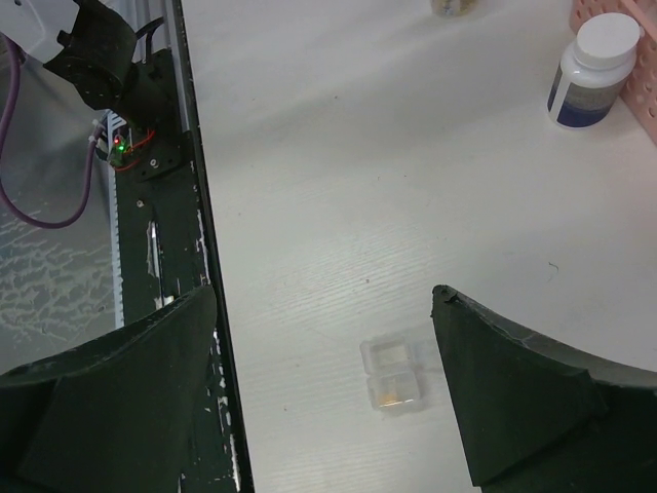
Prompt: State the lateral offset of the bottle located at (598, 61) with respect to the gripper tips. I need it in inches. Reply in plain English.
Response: Compared with the fingertips, the bottle located at (598, 61) sits off to the side by 7.8 in to the right.

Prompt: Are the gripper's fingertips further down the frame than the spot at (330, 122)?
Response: Yes.

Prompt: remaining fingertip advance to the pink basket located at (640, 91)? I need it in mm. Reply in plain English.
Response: Looking down the gripper's axis, the fingertips are behind the pink basket located at (640, 91) by 221 mm.

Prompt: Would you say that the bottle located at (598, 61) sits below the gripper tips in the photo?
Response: No.

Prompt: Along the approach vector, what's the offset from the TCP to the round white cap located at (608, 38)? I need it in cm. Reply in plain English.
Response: The along-axis distance from the fingertips to the round white cap located at (608, 38) works out to 21.4 cm.

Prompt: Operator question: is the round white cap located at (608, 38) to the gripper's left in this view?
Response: No

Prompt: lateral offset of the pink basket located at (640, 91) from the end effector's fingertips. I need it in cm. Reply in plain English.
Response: The left-right offset of the pink basket located at (640, 91) with respect to the end effector is 25.7 cm to the right.

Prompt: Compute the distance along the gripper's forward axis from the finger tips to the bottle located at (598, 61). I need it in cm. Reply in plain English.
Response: Along the gripper's pointing direction, the bottle located at (598, 61) lies ahead of the fingertips by 20.3 cm.

